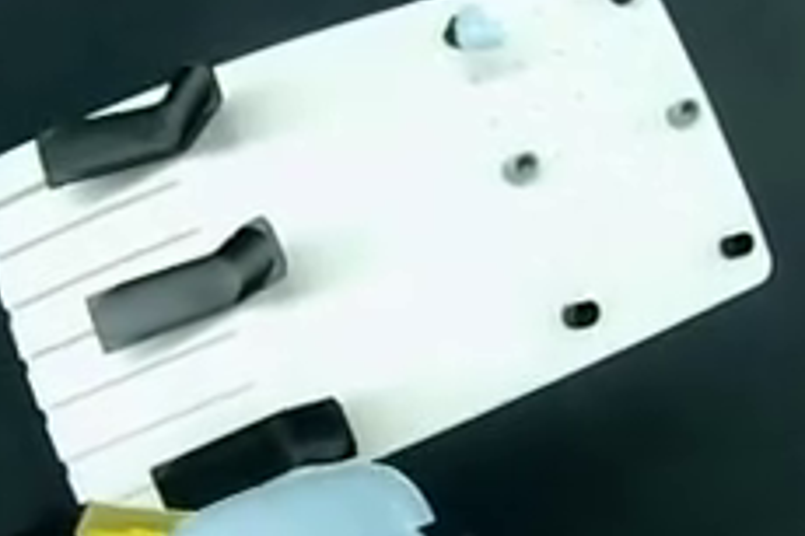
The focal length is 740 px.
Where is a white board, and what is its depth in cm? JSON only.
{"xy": [365, 134], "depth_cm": 27.1}
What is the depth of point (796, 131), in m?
0.31
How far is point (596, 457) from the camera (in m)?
0.29
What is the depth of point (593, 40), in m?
0.29
